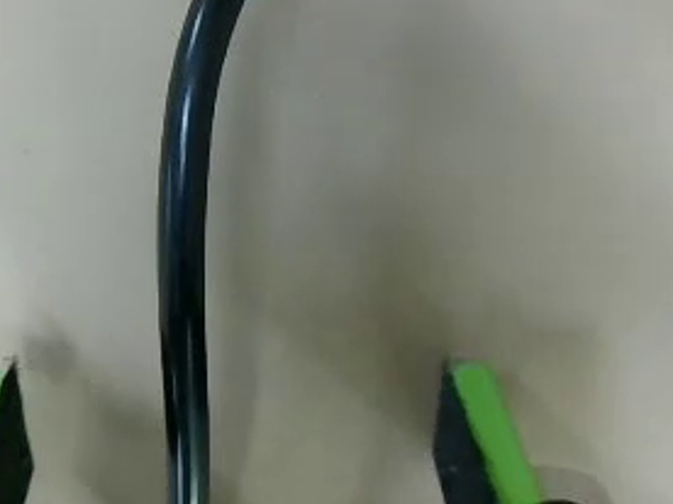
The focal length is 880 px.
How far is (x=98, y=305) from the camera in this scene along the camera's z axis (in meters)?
0.157

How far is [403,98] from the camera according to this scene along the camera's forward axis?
146 mm

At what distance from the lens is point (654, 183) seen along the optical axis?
0.483 feet

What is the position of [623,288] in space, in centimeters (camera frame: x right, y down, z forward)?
(5.1, 0.7, 15.2)

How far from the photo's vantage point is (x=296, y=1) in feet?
0.468

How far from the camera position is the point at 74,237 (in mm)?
154

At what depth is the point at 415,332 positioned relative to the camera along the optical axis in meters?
0.155

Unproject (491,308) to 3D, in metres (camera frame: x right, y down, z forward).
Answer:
(0.027, 0.010, 0.154)

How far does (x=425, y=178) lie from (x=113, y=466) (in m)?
0.081

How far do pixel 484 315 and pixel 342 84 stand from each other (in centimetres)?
4.7

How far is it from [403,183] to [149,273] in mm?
48

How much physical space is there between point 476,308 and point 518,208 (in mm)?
19

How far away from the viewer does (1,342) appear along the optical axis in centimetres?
16.0

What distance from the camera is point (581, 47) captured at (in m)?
0.142

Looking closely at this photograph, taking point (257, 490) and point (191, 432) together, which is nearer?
point (191, 432)

